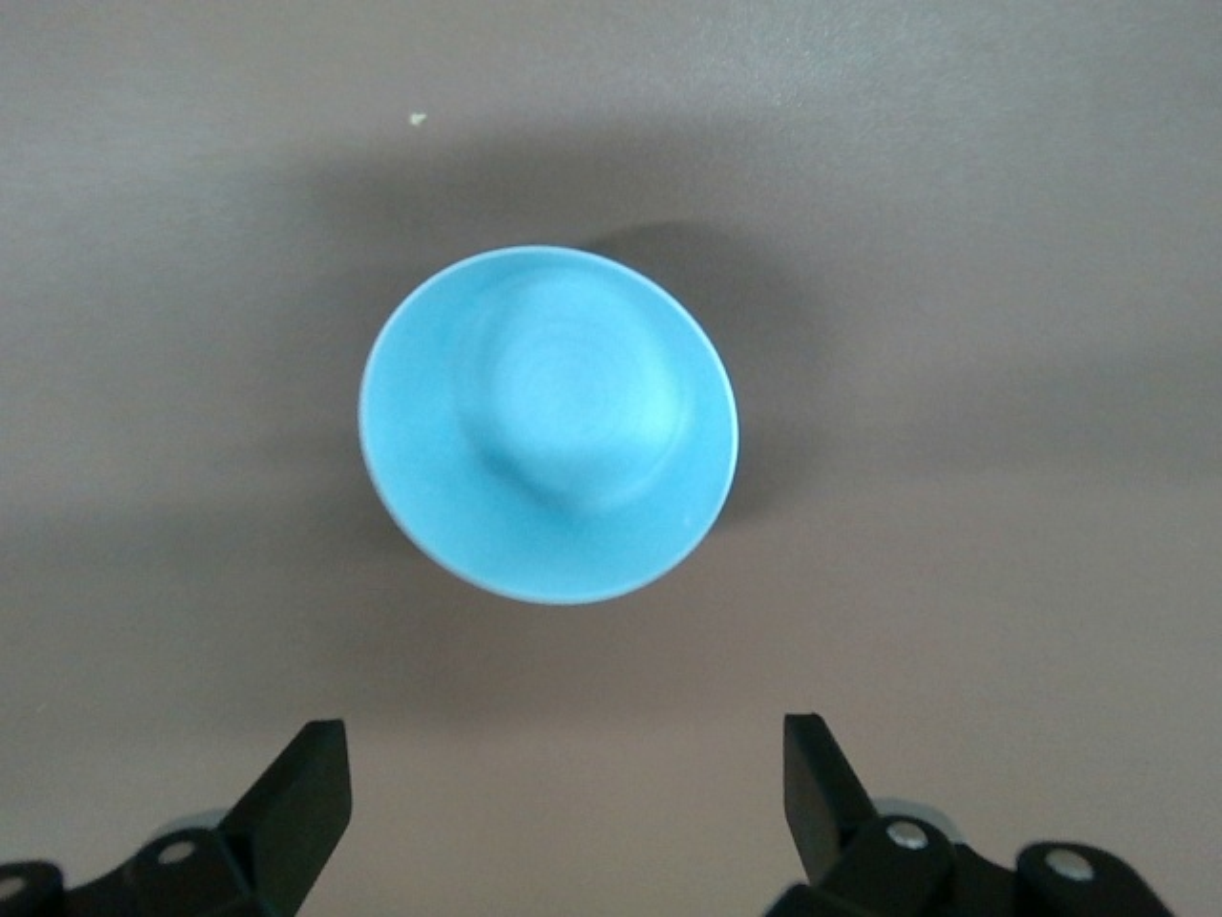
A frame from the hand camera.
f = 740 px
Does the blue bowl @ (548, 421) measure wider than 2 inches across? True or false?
True
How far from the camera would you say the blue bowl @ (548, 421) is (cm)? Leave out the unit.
27.3
